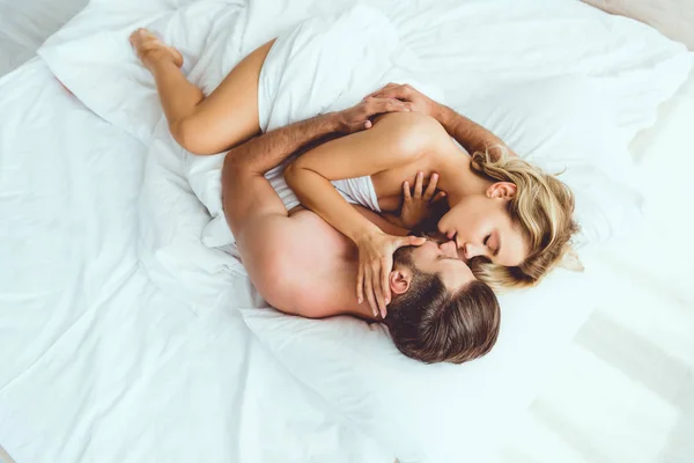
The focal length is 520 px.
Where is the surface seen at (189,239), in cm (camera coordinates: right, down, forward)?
(-39, 2, 127)

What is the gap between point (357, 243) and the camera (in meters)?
1.12

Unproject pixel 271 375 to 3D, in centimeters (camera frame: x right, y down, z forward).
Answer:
(-17, 32, 116)

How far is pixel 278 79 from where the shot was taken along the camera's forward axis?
1.31 metres

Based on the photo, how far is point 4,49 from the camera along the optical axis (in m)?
1.77

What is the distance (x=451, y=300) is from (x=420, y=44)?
1.00 meters

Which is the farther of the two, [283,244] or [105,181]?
[105,181]

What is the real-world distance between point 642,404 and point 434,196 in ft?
2.11

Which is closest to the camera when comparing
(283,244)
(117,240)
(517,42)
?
(283,244)

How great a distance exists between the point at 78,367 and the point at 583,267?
1.18 m

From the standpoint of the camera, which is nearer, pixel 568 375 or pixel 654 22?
pixel 568 375

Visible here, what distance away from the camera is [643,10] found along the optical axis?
1761 millimetres

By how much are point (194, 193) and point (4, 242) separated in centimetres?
48

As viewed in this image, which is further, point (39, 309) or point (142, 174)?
point (142, 174)

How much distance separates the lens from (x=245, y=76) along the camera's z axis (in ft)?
4.35

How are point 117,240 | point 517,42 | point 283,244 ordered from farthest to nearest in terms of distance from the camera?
point 517,42, point 117,240, point 283,244

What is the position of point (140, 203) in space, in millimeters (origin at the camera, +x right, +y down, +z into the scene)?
(-539, -74, 1349)

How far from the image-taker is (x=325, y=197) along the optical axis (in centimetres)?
116

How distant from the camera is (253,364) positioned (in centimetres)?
117

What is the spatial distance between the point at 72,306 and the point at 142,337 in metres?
0.19

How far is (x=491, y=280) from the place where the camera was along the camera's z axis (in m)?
1.15

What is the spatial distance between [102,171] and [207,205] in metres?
0.37

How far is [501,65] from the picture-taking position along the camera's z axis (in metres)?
1.62
